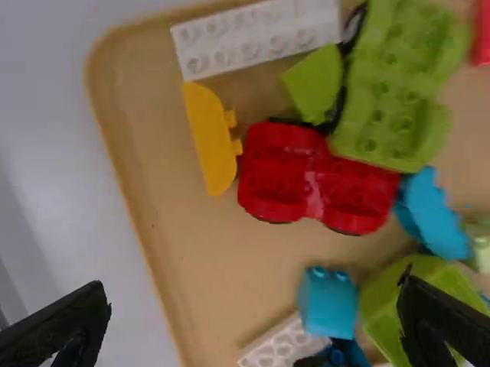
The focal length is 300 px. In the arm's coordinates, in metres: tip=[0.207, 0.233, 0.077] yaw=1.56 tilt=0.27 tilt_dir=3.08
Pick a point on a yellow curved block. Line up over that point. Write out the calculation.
Yellow curved block: pixel (211, 122)
Going straight down, the gripper lands at: (250, 218)
Gap right in the image ≈ -0.021 m
Gap up in the image ≈ 0.057 m
Image right, in the arm's axes = (cos(yaw), sin(yaw)) = (cos(1.56), sin(1.56)) = (0.011, 1.000)
Image up, in the arm's axes = (-sin(yaw), cos(yaw)) = (-1.000, 0.011)
Move = gap right * image right + gap up * image up = -0.021 * (0.011, 1.000) + 0.057 * (-1.000, 0.011) = (-0.057, -0.020) m
New position = tip + move = (0.207, 0.233) + (-0.057, -0.020) = (0.150, 0.213) m
Distance to move = sqrt((-0.057)^2 + (-0.020)^2) = 0.060 m
Lined up to begin with (within 0.02 m)? 0.060 >= 0.02, so no
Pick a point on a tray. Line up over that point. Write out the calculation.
Tray: pixel (227, 267)
Going straight down, the gripper lands at: (250, 218)
Gap right in the image ≈ -0.017 m
Gap up in the image ≈ -0.045 m
Image right, in the arm's axes = (cos(yaw), sin(yaw)) = (cos(1.56), sin(1.56)) = (0.011, 1.000)
Image up, in the arm's axes = (-sin(yaw), cos(yaw)) = (-1.000, 0.011)
Move = gap right * image right + gap up * image up = -0.017 * (0.011, 1.000) + (-0.045) * (-1.000, 0.011) = (0.045, -0.017) m
New position = tip + move = (0.207, 0.233) + (0.045, -0.017) = (0.252, 0.216) m
Distance to move = sqrt(0.045^2 + (-0.017)^2) = 0.048 m
Lined up to begin with (within 0.02 m)? 0.048 >= 0.02, so no
